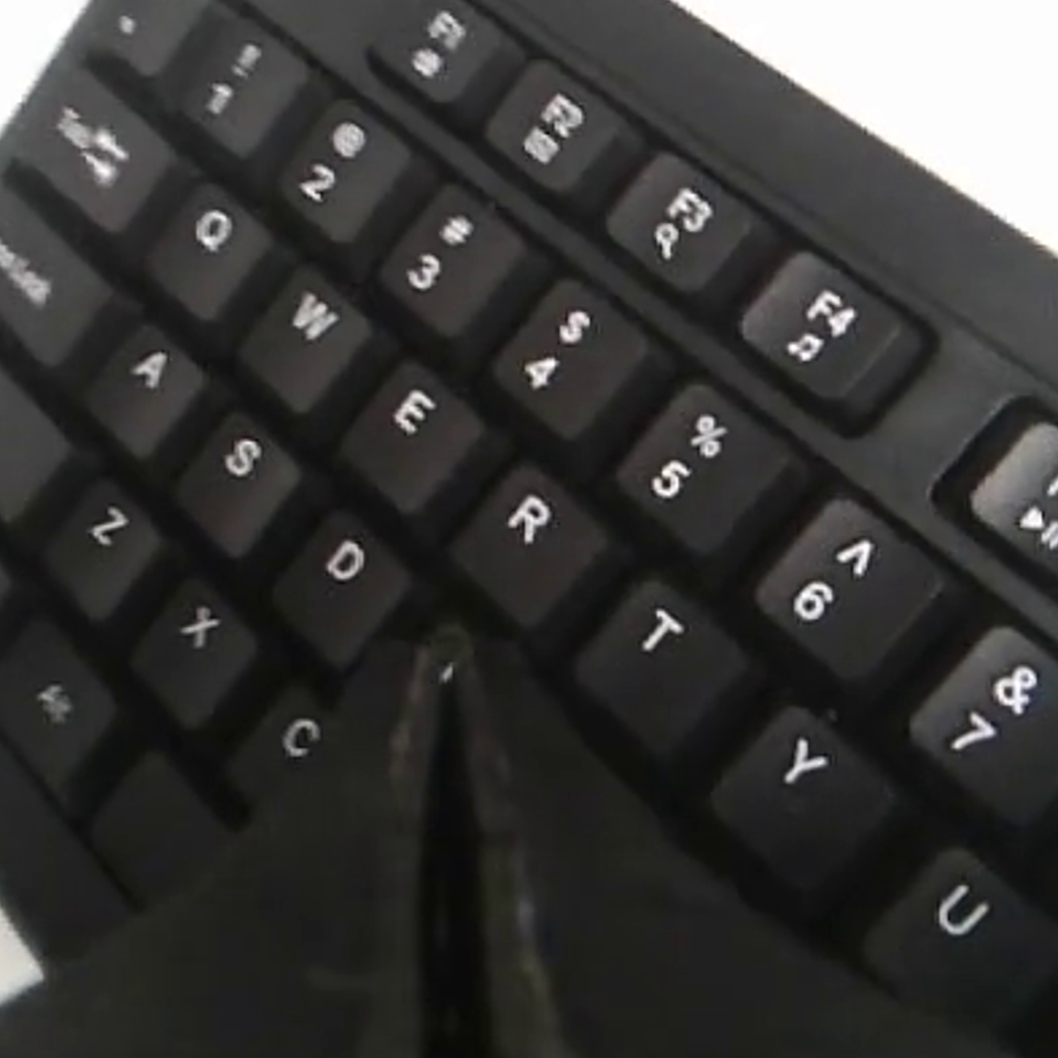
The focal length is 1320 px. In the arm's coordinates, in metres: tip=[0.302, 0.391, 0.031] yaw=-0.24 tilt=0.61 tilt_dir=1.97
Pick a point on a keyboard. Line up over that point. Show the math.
Keyboard: at (397, 281)
Spot straight below the gripper: (536, 774)
Error right in the image ≈ -0.018 m
Error up in the image ≈ 0.057 m
Image right, in the arm's axes = (cos(yaw), sin(yaw)) = (cos(-0.24), sin(-0.24)) = (0.971, -0.238)
Image up, in the arm's axes = (-sin(yaw), cos(yaw)) = (0.238, 0.971)
Move = error right * image right + error up * image up = -0.018 * (0.971, -0.238) + 0.057 * (0.238, 0.971) = (-0.004, 0.060) m
Target = tip + move = (0.302, 0.391) + (-0.004, 0.060) = (0.298, 0.451) m
Distance to move = sqrt((-0.004)^2 + 0.060^2) = 0.060 m
Already lined up (within 0.02 m)? 0.060 >= 0.02, so no
